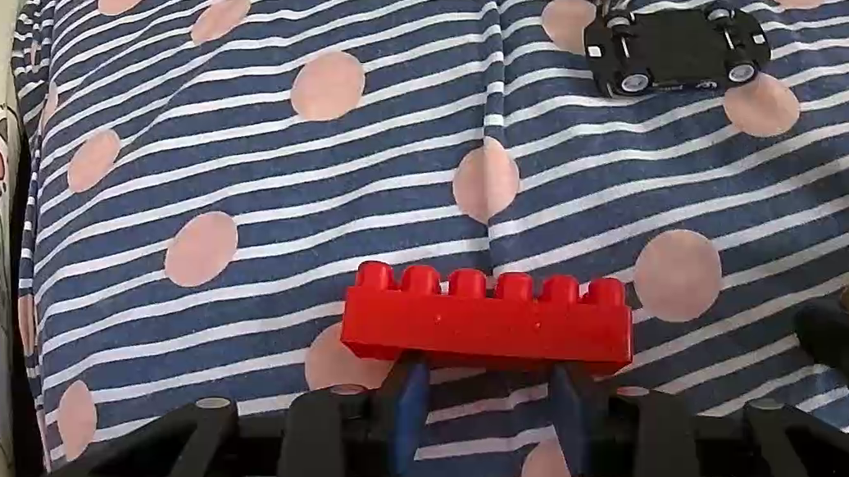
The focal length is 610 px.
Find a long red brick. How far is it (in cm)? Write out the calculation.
Pixel: (486, 324)
Edge pixels: (343, 309), (631, 328)
Size in pixels = √((631 − 343)² + (328 − 309)²) = 289 px
Actual size ≈ 6.8 cm
Distance from the camera = focal length × actual size ÷ size in pixels = 610 × 6.8 ÷ 289 = 14.4 cm
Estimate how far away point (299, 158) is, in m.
0.189
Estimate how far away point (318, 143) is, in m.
0.191
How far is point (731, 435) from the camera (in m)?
0.090
